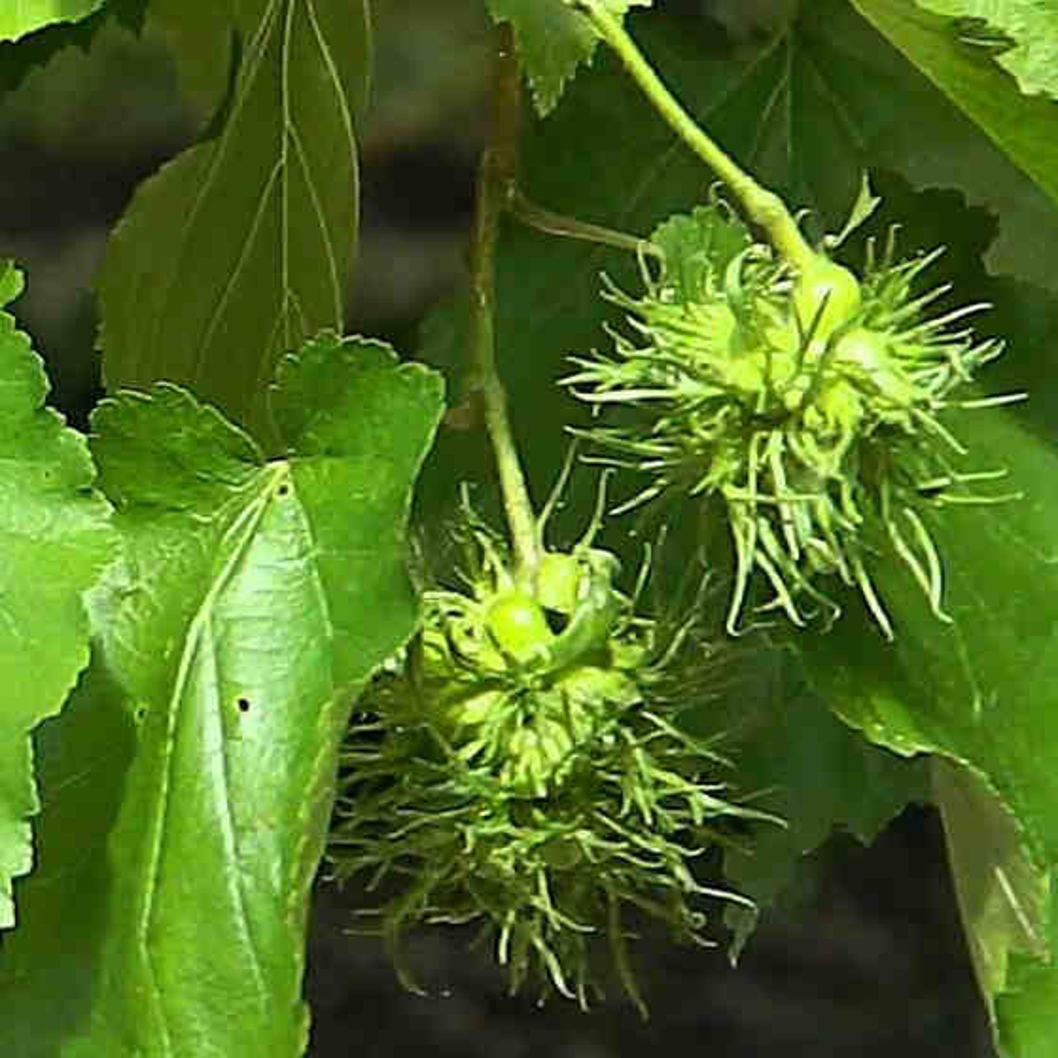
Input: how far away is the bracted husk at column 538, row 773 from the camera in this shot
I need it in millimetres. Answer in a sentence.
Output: In camera coordinates, the bracted husk at column 538, row 773 has a depth of 571 millimeters.
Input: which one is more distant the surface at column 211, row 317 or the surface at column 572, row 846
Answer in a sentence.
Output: Between the surface at column 211, row 317 and the surface at column 572, row 846, the more distant from the lens is the surface at column 211, row 317.
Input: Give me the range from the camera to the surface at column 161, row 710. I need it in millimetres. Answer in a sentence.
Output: From the viewpoint of this photo, the surface at column 161, row 710 is 576 millimeters away.
